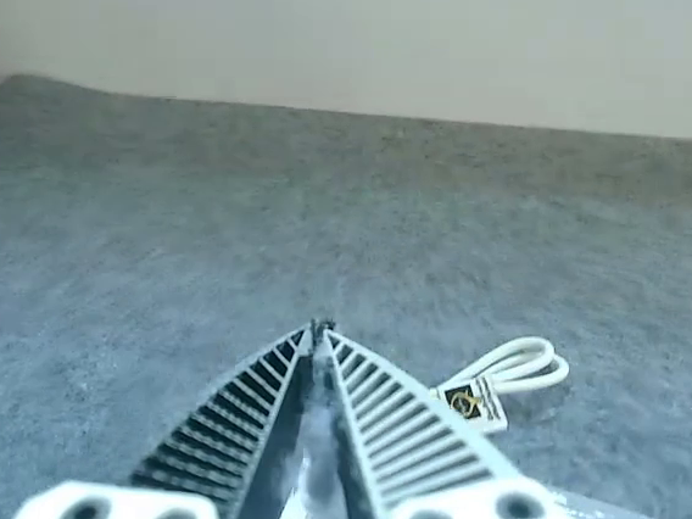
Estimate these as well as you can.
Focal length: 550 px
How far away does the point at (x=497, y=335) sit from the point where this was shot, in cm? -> around 32.2cm
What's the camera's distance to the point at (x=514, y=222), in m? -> around 0.400m
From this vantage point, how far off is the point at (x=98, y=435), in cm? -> around 28.1cm
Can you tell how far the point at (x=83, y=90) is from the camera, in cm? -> around 57.6cm
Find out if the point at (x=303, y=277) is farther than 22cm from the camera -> yes
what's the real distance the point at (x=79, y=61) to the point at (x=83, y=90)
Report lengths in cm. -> around 3.3cm
